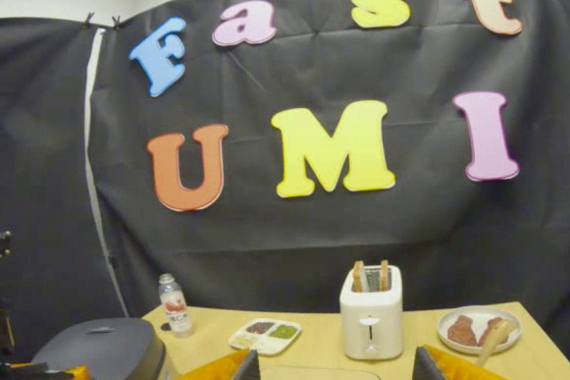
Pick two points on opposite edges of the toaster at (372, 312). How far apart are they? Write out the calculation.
Actual size ≈ 11.7 cm
Opposite edges: (342, 313), (402, 312)
Apparent size = √((402 - 342)² + (313 - 312)²) = 60 px
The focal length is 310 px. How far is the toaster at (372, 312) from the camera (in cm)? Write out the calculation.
Distance = focal length · actual size / apparent size = 310 · 11.7 / 60 = 60.5 cm
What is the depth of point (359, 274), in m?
0.668
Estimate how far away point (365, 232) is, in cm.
91.6
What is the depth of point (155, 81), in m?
0.838
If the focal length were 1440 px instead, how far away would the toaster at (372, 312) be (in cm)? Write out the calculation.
Distance = focal length · actual size / apparent size = 1440 · 11.7 / 60 = 280.8 cm
